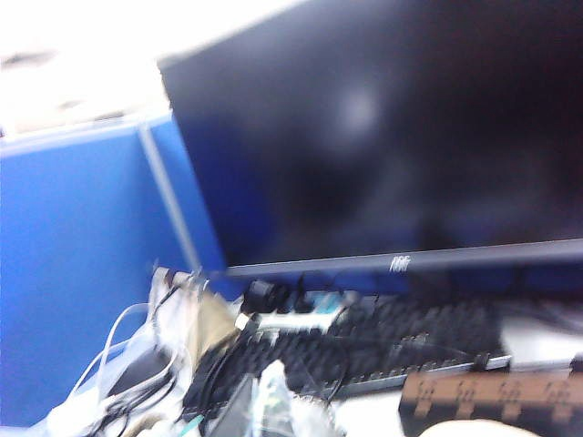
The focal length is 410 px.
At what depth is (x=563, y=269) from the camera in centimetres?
58.7

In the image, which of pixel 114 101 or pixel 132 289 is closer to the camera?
pixel 132 289

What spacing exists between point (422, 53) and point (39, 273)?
0.644 m

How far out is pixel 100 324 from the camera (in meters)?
0.743

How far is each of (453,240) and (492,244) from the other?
0.043 meters

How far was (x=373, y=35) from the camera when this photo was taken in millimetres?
456

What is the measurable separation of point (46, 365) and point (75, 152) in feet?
1.183

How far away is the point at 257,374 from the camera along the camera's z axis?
22.62 inches

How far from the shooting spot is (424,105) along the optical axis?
1.512 ft

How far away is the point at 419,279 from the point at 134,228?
1.806 ft

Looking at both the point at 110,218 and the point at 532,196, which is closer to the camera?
the point at 532,196

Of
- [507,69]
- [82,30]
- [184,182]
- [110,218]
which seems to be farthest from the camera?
[82,30]

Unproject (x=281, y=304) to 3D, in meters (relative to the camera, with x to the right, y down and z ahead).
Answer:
(-0.028, 0.158, 0.747)

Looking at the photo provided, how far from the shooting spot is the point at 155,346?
71.8 cm

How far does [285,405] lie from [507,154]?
43.8cm

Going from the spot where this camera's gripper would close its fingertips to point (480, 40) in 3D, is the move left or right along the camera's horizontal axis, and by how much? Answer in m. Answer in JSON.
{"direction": "right", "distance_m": 0.191}

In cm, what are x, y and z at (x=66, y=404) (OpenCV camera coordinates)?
(-34.3, 28.0, 62.0)

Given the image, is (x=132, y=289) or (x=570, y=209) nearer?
(x=570, y=209)

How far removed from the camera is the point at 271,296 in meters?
0.754

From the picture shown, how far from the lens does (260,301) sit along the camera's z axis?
750mm

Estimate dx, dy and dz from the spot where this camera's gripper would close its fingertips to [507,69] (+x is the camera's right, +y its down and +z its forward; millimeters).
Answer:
(218, -183, 316)

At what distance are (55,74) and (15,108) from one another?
1.910 feet

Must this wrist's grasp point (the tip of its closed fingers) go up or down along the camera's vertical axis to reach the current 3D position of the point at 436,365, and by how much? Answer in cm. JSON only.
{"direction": "down", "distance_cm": 13.8}

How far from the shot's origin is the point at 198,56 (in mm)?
574

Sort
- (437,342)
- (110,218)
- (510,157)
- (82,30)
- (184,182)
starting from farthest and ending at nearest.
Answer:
(82,30), (184,182), (110,218), (437,342), (510,157)

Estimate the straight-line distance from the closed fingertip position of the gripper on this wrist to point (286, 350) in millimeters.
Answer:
530

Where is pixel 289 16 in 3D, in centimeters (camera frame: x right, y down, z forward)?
(-0.9, -23.6, 49.1)
